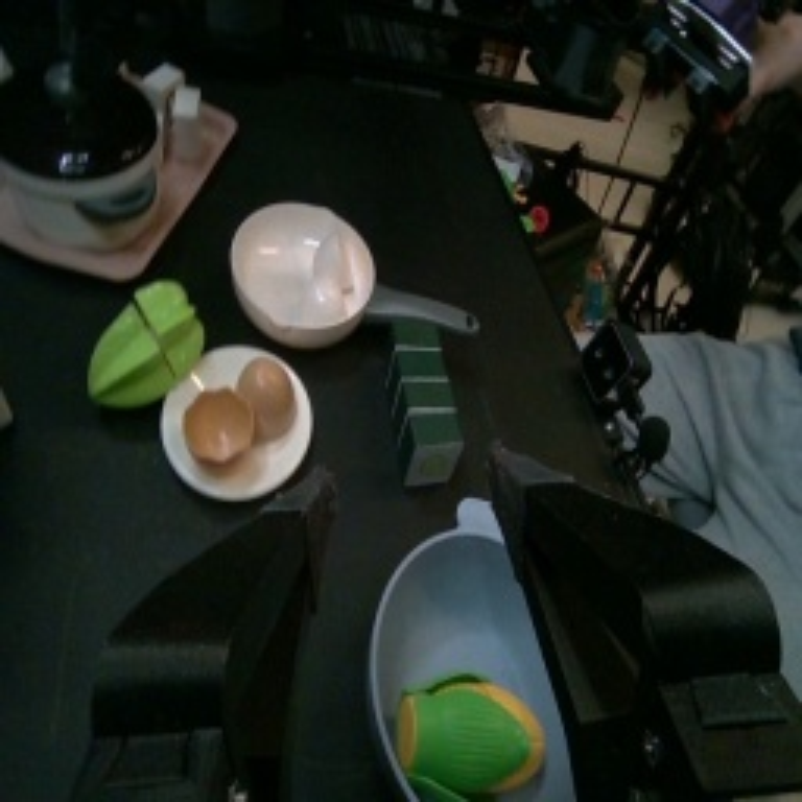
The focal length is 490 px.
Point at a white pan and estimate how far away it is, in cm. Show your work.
Location: (308, 274)
Edge pixels: (307, 345), (372, 257)
Apparent size = sqrt((372 - 307)**2 + (345 - 257)**2) = 109 px
True size ~ 8.9 cm
Depth = focal length * true size / apparent size = 490 * 8.9 / 109 = 40.0 cm
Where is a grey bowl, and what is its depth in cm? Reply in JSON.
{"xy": [424, 631], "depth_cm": 28.2}
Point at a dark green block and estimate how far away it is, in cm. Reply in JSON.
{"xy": [418, 405], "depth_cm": 33.7}
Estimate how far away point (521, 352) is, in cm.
44.2
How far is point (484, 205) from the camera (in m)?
0.547
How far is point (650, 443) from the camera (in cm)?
38.6
